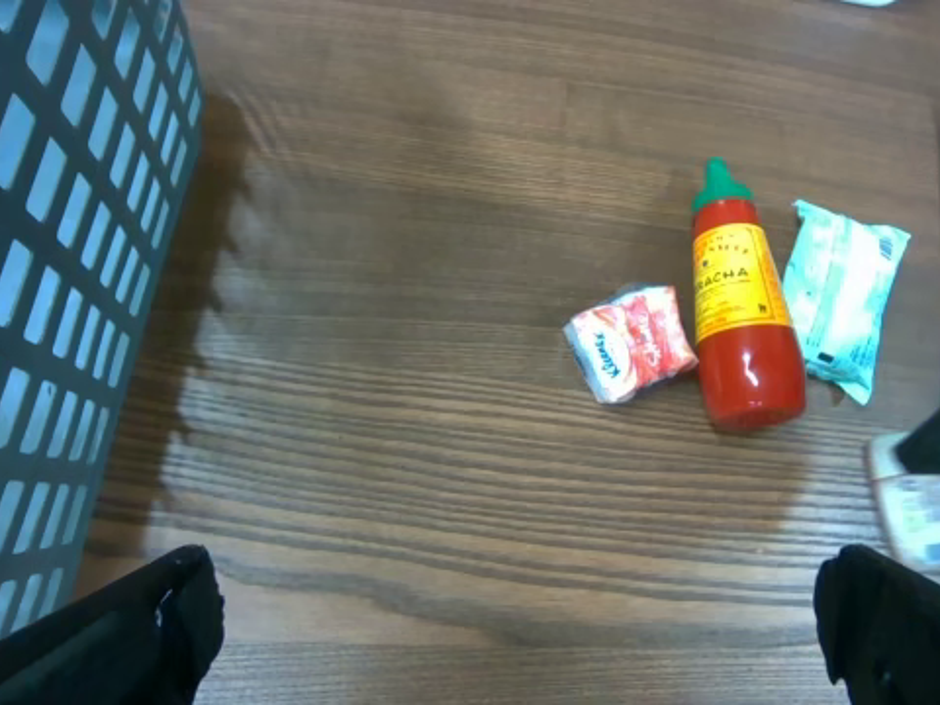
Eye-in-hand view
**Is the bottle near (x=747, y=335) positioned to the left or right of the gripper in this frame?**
The answer is right.

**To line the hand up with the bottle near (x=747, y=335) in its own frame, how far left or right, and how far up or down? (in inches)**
The alignment correction needed for the bottle near (x=747, y=335) in the tool frame is 5.0 in right and 3.1 in down.

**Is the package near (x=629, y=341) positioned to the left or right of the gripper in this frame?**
The answer is right.

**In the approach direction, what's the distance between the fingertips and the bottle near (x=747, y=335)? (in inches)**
10.3 in.

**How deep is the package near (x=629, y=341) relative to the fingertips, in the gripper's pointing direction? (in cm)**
27.0 cm or so.

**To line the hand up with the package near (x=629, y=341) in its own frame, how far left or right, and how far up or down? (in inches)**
Move the gripper 2.4 in right and 3.4 in down.

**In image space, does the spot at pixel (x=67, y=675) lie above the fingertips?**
No.

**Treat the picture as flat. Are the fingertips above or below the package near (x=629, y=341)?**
The fingertips appear below the package near (x=629, y=341) in the picture.

